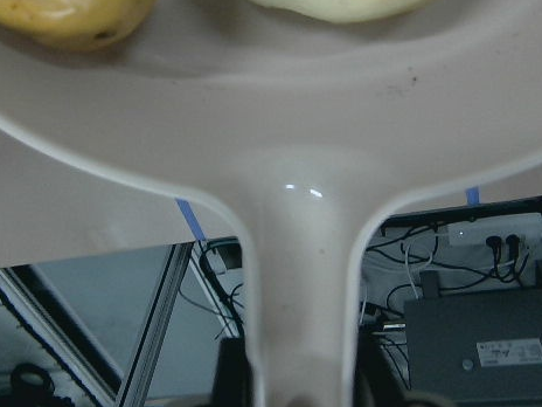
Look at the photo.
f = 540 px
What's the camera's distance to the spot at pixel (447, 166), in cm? 13.6 cm
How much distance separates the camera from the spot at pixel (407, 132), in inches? 5.9 in
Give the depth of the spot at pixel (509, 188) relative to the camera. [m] 0.417 m
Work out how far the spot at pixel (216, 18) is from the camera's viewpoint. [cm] 17.9 cm
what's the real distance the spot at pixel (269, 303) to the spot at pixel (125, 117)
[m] 0.067 m
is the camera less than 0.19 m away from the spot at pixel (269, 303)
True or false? true
